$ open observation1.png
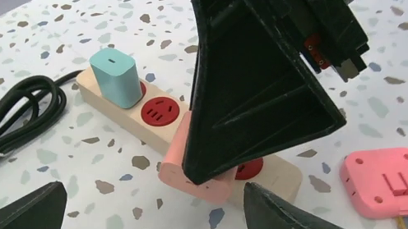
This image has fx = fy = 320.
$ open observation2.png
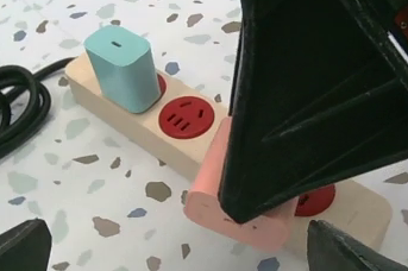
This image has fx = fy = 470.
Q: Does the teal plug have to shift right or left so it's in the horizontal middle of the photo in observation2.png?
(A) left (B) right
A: (B)
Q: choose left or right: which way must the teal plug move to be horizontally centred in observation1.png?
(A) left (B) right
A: (B)
